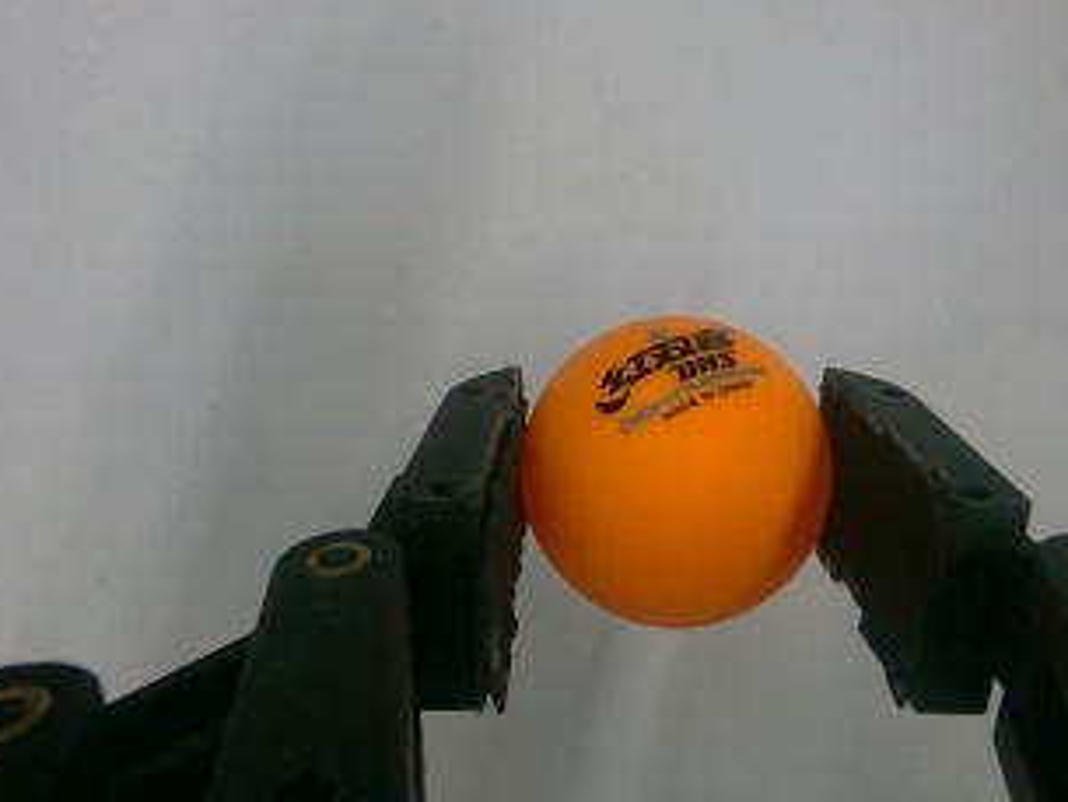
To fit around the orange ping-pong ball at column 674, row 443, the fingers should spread 3 cm.
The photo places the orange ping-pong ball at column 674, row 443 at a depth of 8 cm.
